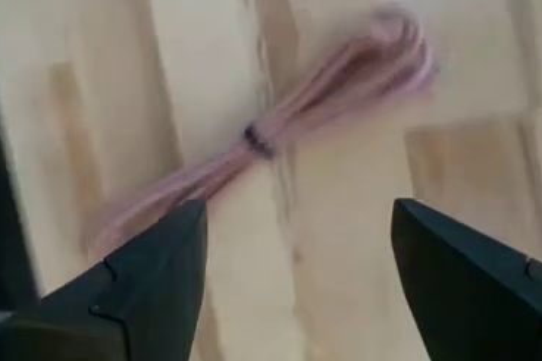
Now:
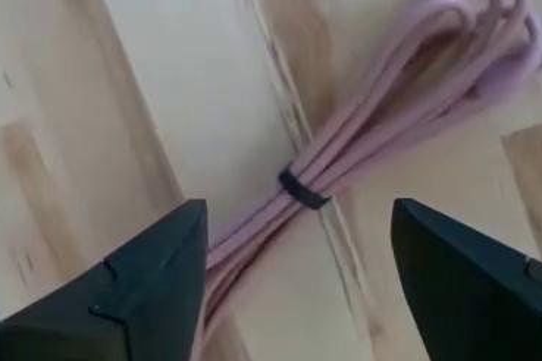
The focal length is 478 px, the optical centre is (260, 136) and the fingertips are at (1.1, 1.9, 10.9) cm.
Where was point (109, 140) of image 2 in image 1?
[131, 86]
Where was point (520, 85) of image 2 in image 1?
[413, 96]
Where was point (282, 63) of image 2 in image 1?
[263, 53]
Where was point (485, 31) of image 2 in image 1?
[395, 54]
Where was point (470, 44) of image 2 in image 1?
[386, 61]
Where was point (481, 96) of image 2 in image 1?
[388, 99]
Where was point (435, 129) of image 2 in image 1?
[355, 116]
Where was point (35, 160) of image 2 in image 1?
[74, 93]
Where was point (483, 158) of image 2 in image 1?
[389, 144]
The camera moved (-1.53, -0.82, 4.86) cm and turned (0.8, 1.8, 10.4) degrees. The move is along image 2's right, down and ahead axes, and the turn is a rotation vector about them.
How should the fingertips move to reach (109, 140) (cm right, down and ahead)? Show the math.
Same point in image 1: (131, 86)
Lens distortion: small
Without the rotation = (131, 86) rotated by (-0.8, -1.8, -10.4) degrees = (109, 118)
Parallax in y = 118 - 140 = -22 px
Pixels from centre = 118 - 136 = -18 px
Depth = (focal length * move down - pixels from centre * move ahead) / parallax = (478 * (-0.82) - (-18) * 4.86) / (-22) = (-391.96 - (-87.48)) / (-22) = -304.48 / (-22) = 13.8 cm
Right of the camera = (x - centre x) * depth / focal length = (109 - 260) * 13.8 / 478 = -4.4 cm
Down from the camera = (y - centre y) * depth / focal length = (140 - 136) * 13.8 / 478 = 0.1 cm
From the fingertips = (right, down, depth) - fingertips = (-4.4, 0.1, 13.8) - (1.1, 1.9, 10.9) = (-5.5, -1.8, 2.9) cm
Between the fingers? no
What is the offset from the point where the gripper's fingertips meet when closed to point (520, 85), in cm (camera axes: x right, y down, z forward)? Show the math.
Same point in image 1: (413, 96)
Lens distortion: small
Without the rotation = (413, 96) rotated by (-0.8, -1.8, -10.4) degrees = (387, 78)
Parallax in x = 387 - 520 = -133 px
Pixels from centre = 387 - 260 = 127 px
Depth = (focal length * move right - pixels from centre * move ahead) / parallax = (478 * (-1.53) - 127 * 4.86) / (-133) = (-731.34 - 617.22) / (-133) = -1348.56 / (-133) = 10.1 cm
Right of the camera = (x - centre x) * depth / focal length = (520 - 260) * 10.1 / 478 = 5.5 cm
Down from the camera = (y - centre y) * depth / focal length = (85 - 136) * 10.1 / 478 = -1.1 cm
From the fingertips = (right, down, depth) - fingertips = (5.5, -1.1, 10.1) - (1.1, 1.9, 10.9) = (4.4, -3.0, -0.8) cm
Between the fingers? no
